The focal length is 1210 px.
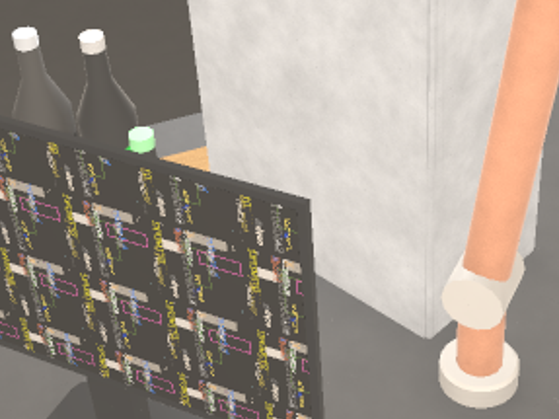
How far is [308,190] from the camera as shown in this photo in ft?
4.902

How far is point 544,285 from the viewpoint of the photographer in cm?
153.3

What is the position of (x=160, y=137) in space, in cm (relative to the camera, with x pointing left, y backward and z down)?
(17.9, -184.0, -10.9)

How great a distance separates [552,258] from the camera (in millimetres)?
1572

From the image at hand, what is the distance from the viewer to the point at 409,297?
145.3 cm

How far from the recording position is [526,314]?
1495mm

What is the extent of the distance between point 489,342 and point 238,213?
0.444 meters

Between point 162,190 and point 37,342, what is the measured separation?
327 millimetres

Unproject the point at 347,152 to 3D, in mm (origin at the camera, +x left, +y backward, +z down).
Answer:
(-79, -1399, -65)

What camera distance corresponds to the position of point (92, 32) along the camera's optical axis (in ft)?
4.925

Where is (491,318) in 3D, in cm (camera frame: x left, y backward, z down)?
(-22.7, -129.2, 11.7)

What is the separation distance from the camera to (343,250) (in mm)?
1505

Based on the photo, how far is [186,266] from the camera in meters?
1.091

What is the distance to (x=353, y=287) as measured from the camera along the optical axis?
1531 millimetres
